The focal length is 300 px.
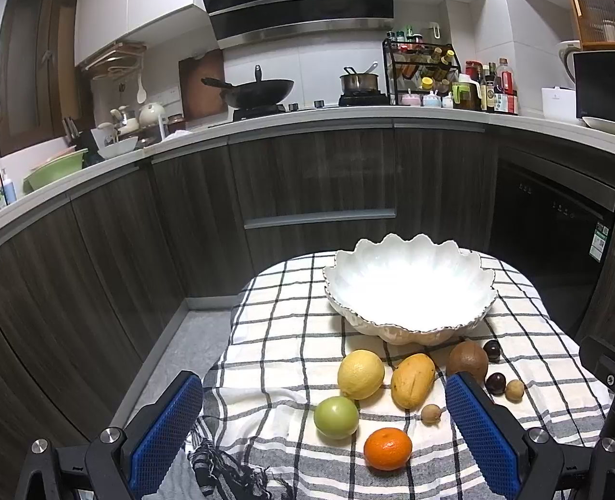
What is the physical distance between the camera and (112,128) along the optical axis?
1.31 m

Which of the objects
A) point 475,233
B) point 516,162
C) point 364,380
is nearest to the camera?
point 364,380

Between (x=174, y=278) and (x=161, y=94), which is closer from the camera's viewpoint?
(x=174, y=278)

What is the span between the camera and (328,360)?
392 millimetres

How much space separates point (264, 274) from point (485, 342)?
45.9 centimetres

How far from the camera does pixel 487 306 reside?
35.9 cm

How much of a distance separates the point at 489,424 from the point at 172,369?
1.22 metres

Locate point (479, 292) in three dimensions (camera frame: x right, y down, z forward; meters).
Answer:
(0.282, 0.063, 0.424)

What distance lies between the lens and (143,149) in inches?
40.42

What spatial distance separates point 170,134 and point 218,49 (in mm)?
541

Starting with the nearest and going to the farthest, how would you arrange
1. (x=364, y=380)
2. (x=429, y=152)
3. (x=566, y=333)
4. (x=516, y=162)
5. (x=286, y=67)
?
1. (x=364, y=380)
2. (x=566, y=333)
3. (x=516, y=162)
4. (x=429, y=152)
5. (x=286, y=67)

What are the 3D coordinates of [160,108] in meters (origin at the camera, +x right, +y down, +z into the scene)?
(-0.840, -0.839, 1.414)

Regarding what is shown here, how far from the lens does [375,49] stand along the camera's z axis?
127.2 cm

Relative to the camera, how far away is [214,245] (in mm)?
1211

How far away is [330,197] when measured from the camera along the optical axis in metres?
1.09

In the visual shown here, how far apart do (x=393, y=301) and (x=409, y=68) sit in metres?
1.26

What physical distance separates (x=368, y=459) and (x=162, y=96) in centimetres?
188.2

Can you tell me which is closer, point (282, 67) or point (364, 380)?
point (364, 380)

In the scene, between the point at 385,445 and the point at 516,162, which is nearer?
the point at 385,445

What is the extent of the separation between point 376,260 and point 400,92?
1004 millimetres

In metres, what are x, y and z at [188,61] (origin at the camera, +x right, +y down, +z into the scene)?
(-0.682, -1.092, 1.341)

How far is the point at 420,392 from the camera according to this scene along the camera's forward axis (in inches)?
11.52

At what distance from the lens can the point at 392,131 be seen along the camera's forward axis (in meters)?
0.96
